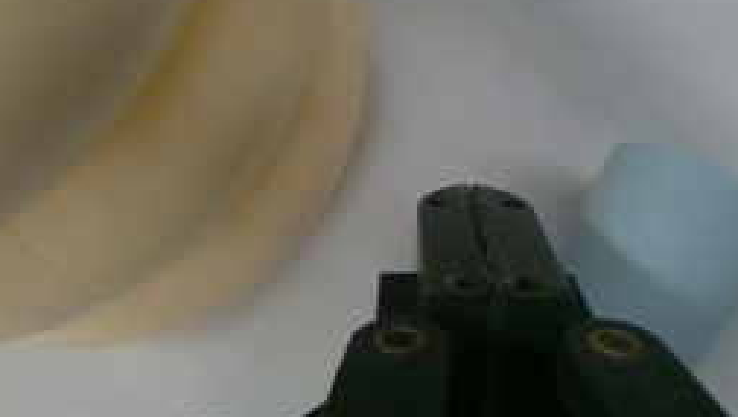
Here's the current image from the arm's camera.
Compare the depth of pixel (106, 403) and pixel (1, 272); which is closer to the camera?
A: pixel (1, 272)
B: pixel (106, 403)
A
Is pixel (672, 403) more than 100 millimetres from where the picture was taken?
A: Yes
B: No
B
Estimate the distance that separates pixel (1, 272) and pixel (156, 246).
17 millimetres.
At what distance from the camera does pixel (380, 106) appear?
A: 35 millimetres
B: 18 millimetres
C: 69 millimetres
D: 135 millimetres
D
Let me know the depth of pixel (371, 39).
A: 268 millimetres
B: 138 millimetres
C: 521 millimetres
B
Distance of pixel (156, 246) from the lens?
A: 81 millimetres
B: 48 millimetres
A
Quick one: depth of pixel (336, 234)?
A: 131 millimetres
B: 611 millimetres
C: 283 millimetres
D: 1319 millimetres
A
